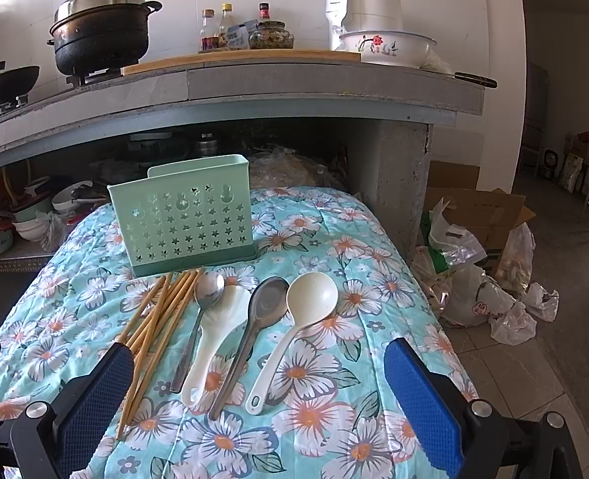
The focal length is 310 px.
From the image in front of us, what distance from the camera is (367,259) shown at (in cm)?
41.5

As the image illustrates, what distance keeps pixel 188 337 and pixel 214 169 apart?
0.675 feet

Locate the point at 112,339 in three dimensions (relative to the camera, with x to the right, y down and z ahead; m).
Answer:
(-0.206, 0.113, 0.297)

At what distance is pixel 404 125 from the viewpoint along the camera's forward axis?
0.61 m

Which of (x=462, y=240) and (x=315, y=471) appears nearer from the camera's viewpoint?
(x=315, y=471)

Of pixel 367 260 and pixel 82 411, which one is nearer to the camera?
pixel 82 411

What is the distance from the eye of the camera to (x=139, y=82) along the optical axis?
46.0 centimetres

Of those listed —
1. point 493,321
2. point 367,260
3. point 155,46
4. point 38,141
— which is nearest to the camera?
point 367,260

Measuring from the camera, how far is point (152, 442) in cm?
19.4

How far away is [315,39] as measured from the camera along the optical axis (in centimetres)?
93.3

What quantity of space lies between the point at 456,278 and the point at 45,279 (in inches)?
42.50

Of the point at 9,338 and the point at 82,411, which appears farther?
the point at 9,338

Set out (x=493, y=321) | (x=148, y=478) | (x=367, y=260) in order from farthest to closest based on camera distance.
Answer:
(x=493, y=321) > (x=367, y=260) > (x=148, y=478)

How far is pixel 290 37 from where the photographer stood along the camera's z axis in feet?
2.47

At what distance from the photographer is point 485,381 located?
0.77 meters

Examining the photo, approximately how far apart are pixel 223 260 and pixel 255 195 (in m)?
0.24

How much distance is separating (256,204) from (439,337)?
41.6 cm

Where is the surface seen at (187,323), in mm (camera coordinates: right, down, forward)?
(-120, 95, 325)

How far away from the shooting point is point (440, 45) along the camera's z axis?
3.169 ft

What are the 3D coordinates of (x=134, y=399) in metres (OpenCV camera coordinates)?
(-0.146, 0.149, 0.233)

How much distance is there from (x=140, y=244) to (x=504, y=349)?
1.15m

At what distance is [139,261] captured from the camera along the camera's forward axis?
39.3 centimetres

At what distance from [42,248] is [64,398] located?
0.94m
